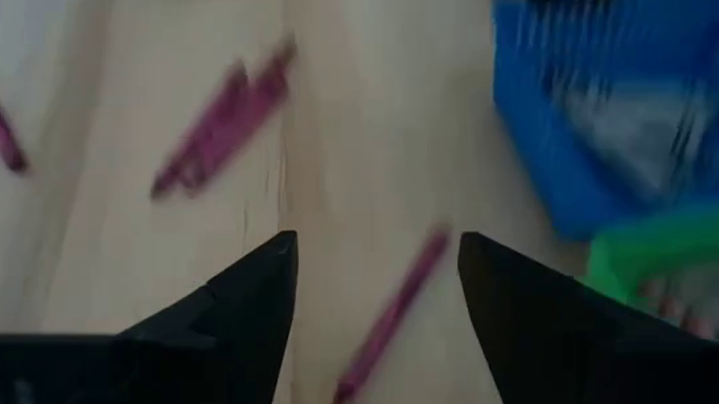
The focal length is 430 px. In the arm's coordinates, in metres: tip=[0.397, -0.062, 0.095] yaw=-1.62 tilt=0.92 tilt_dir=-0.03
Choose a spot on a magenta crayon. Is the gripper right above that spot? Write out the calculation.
Magenta crayon: at (354, 379)
Where the gripper would land: (373, 336)
Offset right in the picture: about -0.008 m
Offset up in the picture: about -0.017 m
Picture right, in the arm's axes = (cos(yaw), sin(yaw)) = (cos(-1.62), sin(-1.62)) = (-0.049, -0.999)
Picture up, in the arm's axes = (-sin(yaw), cos(yaw)) = (0.999, -0.049)
Move = offset right * picture right + offset up * picture up = -0.008 * (-0.049, -0.999) + (-0.017) * (0.999, -0.049) = (-0.017, 0.009) m
Goal = tip + move = (0.397, -0.062) + (-0.017, 0.009) = (0.380, -0.053) m
Distance to move = sqrt((-0.017)^2 + 0.009^2) = 0.019 m
Lined up (within 0.02 m)? 0.019 < 0.02, so yes
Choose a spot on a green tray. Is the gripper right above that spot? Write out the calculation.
Green tray: at (650, 247)
Where the gripper would land: (373, 336)
Offset right in the picture: about 0.093 m
Offset up in the picture: about 0.015 m
Picture right, in the arm's axes = (cos(yaw), sin(yaw)) = (cos(-1.62), sin(-1.62)) = (-0.049, -0.999)
Picture up, in the arm's axes = (-sin(yaw), cos(yaw)) = (0.999, -0.049)
Move = offset right * picture right + offset up * picture up = 0.093 * (-0.049, -0.999) + 0.015 * (0.999, -0.049) = (0.010, -0.094) m
Goal = tip + move = (0.397, -0.062) + (0.010, -0.094) = (0.407, -0.156) m
Distance to move = sqrt(0.010^2 + (-0.094)^2) = 0.095 m
Lined up (within 0.02 m)? 0.095 >= 0.02, so no
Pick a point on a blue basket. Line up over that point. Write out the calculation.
Blue basket: at (641, 32)
Where the gripper would land: (373, 336)
Offset right in the picture: about 0.146 m
Offset up in the picture: about 0.141 m
Picture right, in the arm's axes = (cos(yaw), sin(yaw)) = (cos(-1.62), sin(-1.62)) = (-0.049, -0.999)
Picture up, in the arm's axes = (-sin(yaw), cos(yaw)) = (0.999, -0.049)
Move = offset right * picture right + offset up * picture up = 0.146 * (-0.049, -0.999) + 0.141 * (0.999, -0.049) = (0.134, -0.153) m
Goal = tip + move = (0.397, -0.062) + (0.134, -0.153) = (0.531, -0.215) m
Distance to move = sqrt(0.134^2 + (-0.153)^2) = 0.203 m
Lined up before the move (within 0.02 m)? 0.203 >= 0.02, so no
